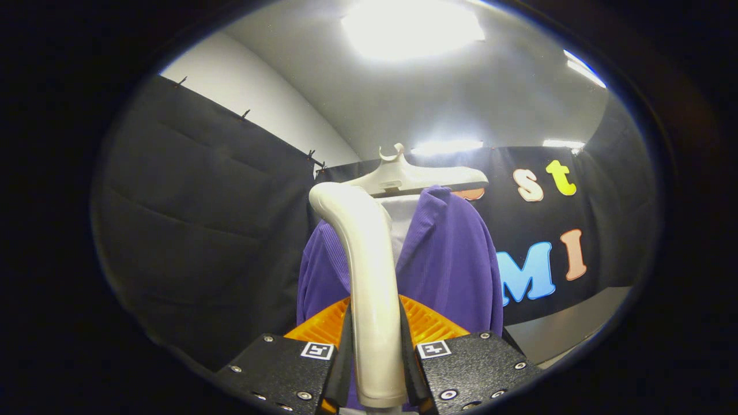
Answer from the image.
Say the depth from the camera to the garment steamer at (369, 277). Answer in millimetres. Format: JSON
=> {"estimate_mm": 112}
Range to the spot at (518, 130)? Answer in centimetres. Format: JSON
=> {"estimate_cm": 194.6}
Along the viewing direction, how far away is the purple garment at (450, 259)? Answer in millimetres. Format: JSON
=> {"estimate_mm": 258}
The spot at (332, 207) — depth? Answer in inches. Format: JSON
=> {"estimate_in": 5.6}
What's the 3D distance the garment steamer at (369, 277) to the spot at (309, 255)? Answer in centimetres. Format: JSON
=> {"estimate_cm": 28.1}
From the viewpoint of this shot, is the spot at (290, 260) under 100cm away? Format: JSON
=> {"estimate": true}
